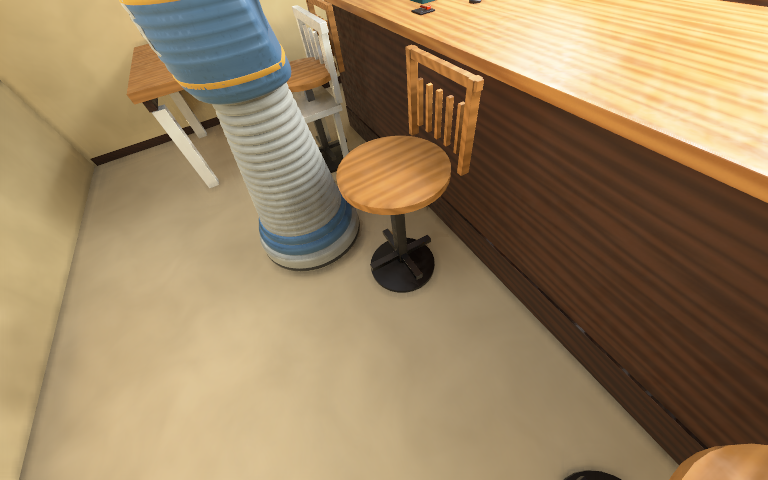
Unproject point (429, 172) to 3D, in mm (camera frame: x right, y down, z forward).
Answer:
(167, -248, 1047)

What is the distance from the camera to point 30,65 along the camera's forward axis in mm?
2087

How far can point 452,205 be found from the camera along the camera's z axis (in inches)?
63.54

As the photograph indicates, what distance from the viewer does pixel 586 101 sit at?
0.70 meters

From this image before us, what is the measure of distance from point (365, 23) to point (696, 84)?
4.887 ft

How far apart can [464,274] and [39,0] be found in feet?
10.88

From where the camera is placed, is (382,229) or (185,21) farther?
(382,229)

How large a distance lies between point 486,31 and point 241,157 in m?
1.08

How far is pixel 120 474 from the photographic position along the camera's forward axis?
1140 mm

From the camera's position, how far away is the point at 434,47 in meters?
1.10

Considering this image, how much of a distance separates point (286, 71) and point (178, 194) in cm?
180.2

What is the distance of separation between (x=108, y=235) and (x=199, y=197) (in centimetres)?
64.3

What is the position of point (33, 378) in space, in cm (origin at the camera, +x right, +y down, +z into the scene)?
(-170.0, 67.2, 138.3)

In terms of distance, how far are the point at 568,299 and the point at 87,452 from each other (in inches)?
82.06

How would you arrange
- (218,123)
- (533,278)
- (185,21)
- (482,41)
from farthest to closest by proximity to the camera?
(218,123)
(533,278)
(482,41)
(185,21)

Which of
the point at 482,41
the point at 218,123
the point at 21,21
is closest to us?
the point at 482,41

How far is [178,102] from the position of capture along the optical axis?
2.52 m

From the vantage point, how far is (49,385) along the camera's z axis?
1.40 meters

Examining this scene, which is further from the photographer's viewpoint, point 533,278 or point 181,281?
point 181,281

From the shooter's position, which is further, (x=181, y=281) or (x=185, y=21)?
(x=181, y=281)

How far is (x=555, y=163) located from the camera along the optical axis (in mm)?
907

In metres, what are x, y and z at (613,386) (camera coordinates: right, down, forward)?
(0.882, 0.563, 1.096)

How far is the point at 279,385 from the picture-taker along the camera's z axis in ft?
4.22
